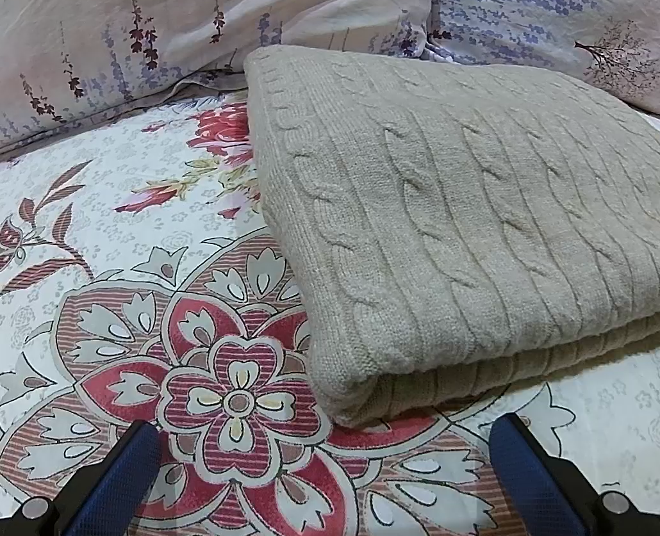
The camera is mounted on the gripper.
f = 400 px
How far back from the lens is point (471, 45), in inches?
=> 12.2
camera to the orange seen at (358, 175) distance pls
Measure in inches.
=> no orange in view
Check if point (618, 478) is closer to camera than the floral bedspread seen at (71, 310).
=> yes
